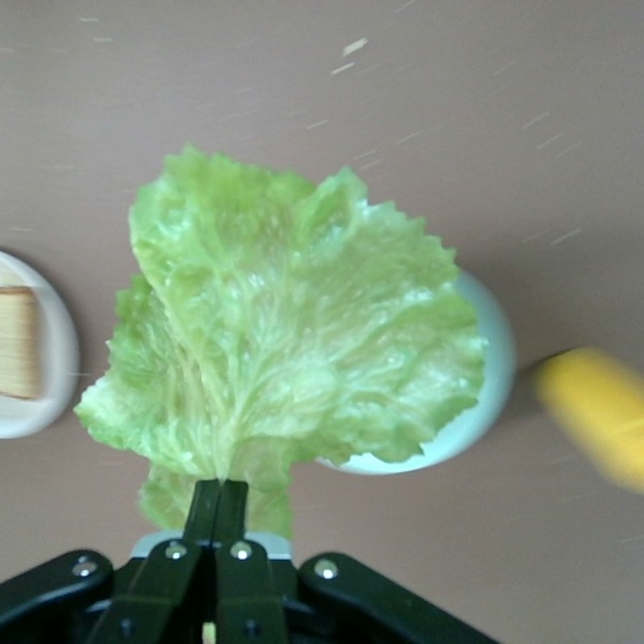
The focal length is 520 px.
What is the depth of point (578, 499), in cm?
47.5
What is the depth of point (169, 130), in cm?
44.5
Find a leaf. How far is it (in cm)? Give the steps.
Location: (282, 322)
Edge pixels: (114, 328), (482, 381)
Apparent size = √((482 − 114)² + (381 − 328)²) = 372 px
Real size ≈ 12.4 cm
Depth = focal length × real size ÷ apparent size = 520 × 12.4 ÷ 372 = 17.3 cm
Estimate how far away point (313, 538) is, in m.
0.533
